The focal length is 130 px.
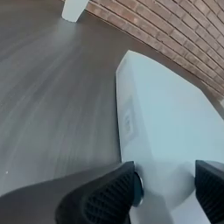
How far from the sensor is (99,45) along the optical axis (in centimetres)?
38.2

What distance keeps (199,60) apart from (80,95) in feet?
2.938

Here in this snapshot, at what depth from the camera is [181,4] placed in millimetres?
525

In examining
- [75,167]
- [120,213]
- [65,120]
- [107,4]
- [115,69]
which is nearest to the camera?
[120,213]

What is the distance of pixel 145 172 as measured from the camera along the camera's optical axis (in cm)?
10.1

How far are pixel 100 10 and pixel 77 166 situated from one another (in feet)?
2.499

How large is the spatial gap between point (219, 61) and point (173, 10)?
53.8cm

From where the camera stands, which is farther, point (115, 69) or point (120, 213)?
point (115, 69)

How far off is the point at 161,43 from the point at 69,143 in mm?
783

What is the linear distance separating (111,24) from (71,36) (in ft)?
1.450

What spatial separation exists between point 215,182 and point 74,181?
7.7 cm

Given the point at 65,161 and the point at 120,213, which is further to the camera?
the point at 65,161

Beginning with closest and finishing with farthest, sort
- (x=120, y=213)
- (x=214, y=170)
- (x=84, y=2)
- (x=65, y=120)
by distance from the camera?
(x=214, y=170), (x=120, y=213), (x=65, y=120), (x=84, y=2)

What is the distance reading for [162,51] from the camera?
2.408ft

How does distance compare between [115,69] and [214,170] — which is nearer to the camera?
[214,170]

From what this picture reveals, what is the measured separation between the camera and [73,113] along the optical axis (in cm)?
18.1

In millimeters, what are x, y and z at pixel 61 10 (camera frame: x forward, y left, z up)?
(459, 228, 377)

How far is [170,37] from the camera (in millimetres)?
665

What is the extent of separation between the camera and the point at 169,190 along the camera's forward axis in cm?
8.3

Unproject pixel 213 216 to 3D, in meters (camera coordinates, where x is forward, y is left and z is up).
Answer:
(0.058, -0.057, -0.073)

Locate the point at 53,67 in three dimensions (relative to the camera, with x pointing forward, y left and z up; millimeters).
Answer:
(226, 101, 70)

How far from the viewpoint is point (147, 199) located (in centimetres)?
9.3

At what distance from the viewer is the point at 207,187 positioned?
0.216 feet
